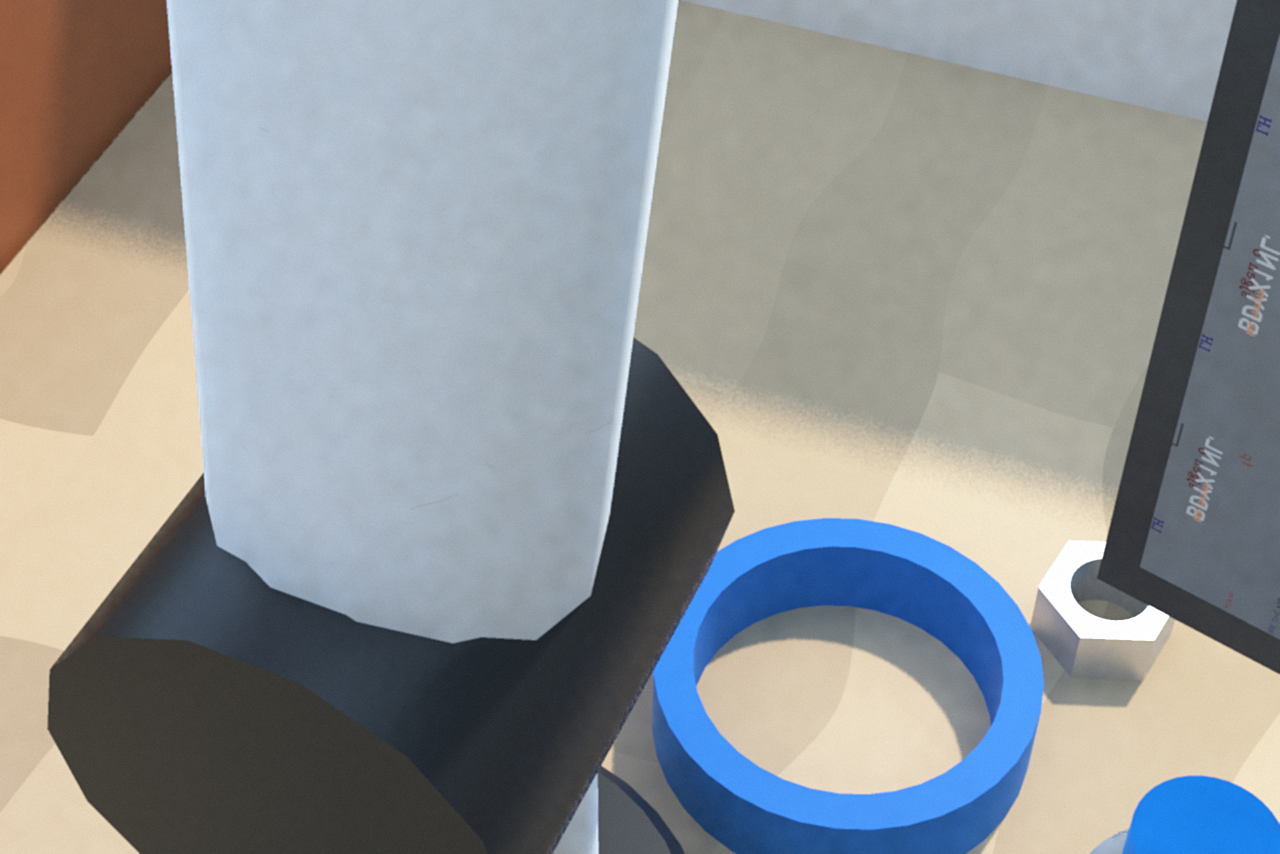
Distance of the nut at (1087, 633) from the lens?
0.570 meters
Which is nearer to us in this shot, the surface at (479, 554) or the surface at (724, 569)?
the surface at (479, 554)
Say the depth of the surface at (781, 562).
0.580 meters
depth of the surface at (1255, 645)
0.485 meters
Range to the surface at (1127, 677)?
0.580 meters
